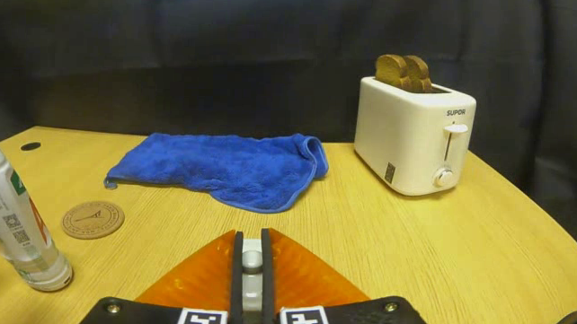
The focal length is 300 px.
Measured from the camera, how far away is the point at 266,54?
0.549m

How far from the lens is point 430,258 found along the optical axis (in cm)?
28.8

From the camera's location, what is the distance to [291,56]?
1.820ft

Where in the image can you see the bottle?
(8, 215)

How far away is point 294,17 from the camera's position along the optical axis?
512 millimetres

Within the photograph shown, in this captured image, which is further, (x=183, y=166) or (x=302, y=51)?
(x=302, y=51)

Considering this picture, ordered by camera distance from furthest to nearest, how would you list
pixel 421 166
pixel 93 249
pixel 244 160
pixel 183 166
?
pixel 244 160 > pixel 183 166 > pixel 421 166 > pixel 93 249

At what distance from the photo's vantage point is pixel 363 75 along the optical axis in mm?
584

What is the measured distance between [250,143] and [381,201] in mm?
267

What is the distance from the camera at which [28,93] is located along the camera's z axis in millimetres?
548

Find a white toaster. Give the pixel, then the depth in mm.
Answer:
(414,135), 372 mm

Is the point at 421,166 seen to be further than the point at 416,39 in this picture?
No

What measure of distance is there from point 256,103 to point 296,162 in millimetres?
206

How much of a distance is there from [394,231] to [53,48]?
33.35 inches

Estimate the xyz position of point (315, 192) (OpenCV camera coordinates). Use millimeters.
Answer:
(42, 55, 445)

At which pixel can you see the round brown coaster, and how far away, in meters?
(93,220), 0.312 meters

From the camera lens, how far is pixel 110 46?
1.678 ft

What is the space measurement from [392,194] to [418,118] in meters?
0.141

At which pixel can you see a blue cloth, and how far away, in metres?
(224, 166), 0.456 metres

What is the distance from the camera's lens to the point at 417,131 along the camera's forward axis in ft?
1.204

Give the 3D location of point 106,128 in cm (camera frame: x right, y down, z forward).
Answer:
(-45.6, -7.9, 61.7)
